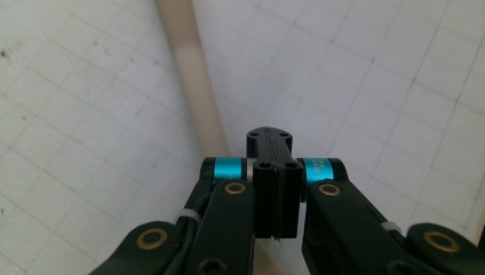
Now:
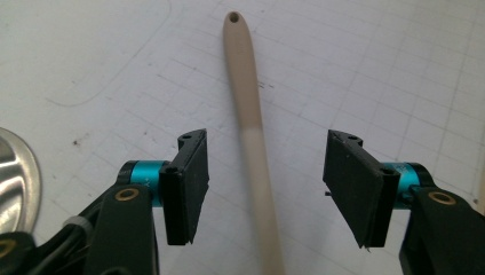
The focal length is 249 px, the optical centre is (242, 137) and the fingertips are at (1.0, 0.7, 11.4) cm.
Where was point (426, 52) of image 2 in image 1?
out of view
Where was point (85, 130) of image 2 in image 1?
[15, 37]
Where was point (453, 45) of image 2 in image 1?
out of view
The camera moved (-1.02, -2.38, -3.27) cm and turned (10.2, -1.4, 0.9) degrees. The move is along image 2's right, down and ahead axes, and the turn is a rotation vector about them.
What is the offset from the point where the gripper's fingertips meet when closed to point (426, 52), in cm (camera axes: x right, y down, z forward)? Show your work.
Match in image 1: out of view, so can't triangulate
Depth by eye ≈ 20.5 cm
Right of the camera ≈ 15.3 cm
Down from the camera ≈ -7.1 cm
Offset = (right, down, depth) - fingertips = (15.3, -7.1, 20.5) - (1.0, 0.7, 11.4) = (14.3, -7.8, 9.1) cm
If I closed now, would that point be between the fingertips? no
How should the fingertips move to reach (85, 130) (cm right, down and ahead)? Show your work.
Match in image 1: (15, 37)
Lens distortion: small
With the camera's turn undone = (15, 37) rotated by (-10.2, 1.4, -0.9) degrees = (36, 90)
Parallax in x = 36 - 85 = -49 px
Pixels from centre = 36 - 242 = -206 px
Depth = (focal length × move right - pixels from centre × move ahead) / parallax = (249 × (-1.02) - (-206) × (-3.27)) / (-49) = (-253.98 - 673.62) / (-49) = -927.6 / (-49) = 18.9 cm
Right of the camera ≈ -12.1 cm
Down from the camera ≈ -0.6 cm
Offset = (right, down, depth) - fingertips = (-12.1, -0.6, 18.9) - (1.0, 0.7, 11.4) = (-13.1, -1.3, 7.5) cm
If I closed now, would that point be between the fingertips? no
